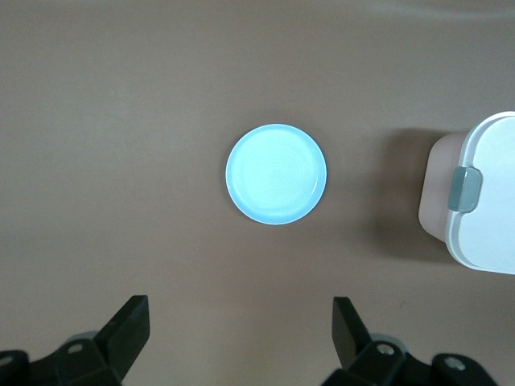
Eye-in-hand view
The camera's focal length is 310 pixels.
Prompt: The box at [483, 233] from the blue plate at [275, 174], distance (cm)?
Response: 34.3 centimetres

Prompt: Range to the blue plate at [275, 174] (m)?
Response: 0.589 metres

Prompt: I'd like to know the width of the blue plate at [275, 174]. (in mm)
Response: 187 millimetres

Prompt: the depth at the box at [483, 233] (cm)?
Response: 45.9 centimetres

